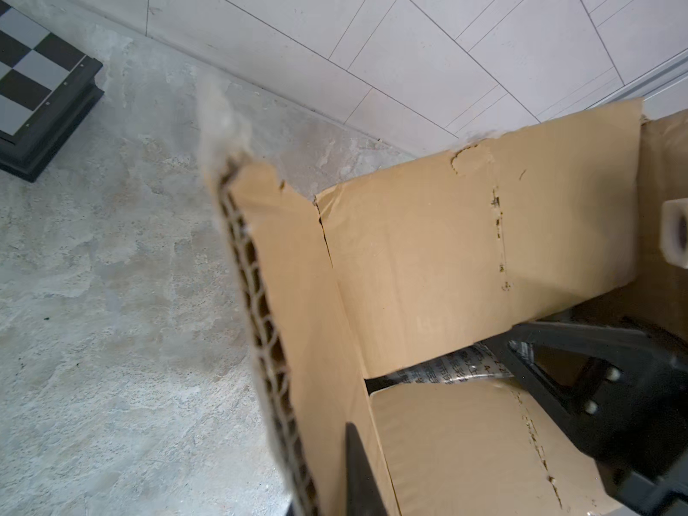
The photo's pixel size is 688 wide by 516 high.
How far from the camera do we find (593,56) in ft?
1.776

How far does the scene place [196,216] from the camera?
340 mm

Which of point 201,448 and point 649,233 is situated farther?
point 201,448

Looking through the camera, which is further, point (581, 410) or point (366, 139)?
point (366, 139)

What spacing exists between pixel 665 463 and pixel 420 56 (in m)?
0.536

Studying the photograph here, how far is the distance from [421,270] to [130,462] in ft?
0.948

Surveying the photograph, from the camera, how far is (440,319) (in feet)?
0.599

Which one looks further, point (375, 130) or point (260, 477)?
point (375, 130)

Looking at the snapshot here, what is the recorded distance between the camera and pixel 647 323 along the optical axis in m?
0.188

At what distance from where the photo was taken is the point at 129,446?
0.240m

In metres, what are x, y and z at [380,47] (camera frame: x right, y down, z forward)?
(0.055, -0.304, 0.468)

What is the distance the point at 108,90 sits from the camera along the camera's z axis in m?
0.325

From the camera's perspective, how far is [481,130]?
68.1cm

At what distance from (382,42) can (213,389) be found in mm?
507

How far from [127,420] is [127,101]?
320mm

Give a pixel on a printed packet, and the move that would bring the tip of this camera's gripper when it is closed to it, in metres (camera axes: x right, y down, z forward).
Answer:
(450, 371), offset (0.080, 0.021, 0.116)

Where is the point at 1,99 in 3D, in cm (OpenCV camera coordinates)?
(-28.1, -12.3, 23.6)

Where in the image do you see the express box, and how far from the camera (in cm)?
(427, 268), 17.6 cm

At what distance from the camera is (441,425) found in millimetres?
188
